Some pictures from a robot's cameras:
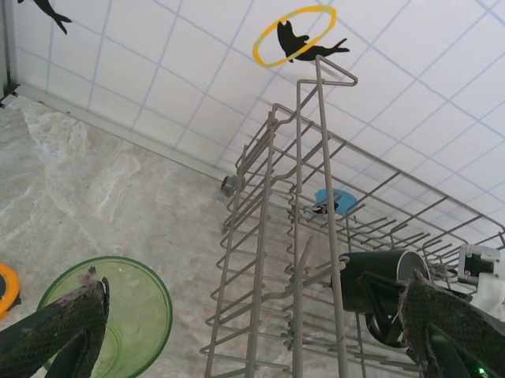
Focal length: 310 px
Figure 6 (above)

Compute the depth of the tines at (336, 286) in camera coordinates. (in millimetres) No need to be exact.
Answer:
179 millimeters from the camera.
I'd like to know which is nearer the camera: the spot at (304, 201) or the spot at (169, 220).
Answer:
It's the spot at (169, 220).
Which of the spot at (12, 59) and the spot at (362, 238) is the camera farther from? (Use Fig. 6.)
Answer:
The more distant is the spot at (362, 238).
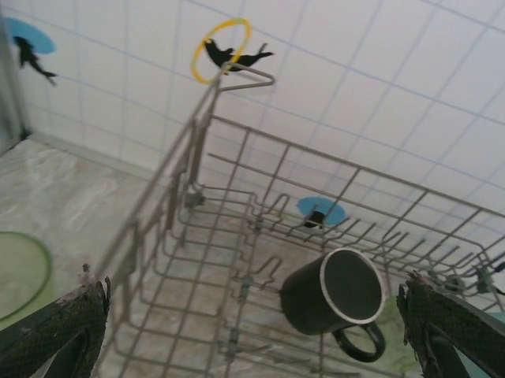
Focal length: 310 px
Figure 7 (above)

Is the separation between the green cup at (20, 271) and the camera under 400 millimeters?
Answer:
Yes
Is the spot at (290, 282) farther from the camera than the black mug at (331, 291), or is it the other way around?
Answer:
Farther: the spot at (290, 282)
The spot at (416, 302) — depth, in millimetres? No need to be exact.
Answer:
Its depth is about 88 millimeters.
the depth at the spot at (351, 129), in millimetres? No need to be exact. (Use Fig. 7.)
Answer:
It's roughly 452 millimeters from the lens.
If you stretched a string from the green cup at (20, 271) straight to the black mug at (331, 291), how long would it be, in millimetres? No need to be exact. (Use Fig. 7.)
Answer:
Around 288 millimeters.
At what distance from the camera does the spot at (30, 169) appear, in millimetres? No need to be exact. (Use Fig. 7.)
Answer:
Looks like 486 millimeters.
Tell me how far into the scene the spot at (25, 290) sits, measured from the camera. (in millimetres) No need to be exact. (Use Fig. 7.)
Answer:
Depth: 249 millimeters.
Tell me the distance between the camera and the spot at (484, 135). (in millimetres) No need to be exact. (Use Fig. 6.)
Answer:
It's 450 millimeters away.
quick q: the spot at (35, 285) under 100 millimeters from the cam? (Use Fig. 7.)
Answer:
No
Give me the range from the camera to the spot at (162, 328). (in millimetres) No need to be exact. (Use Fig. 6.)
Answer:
217 millimeters, roughly.
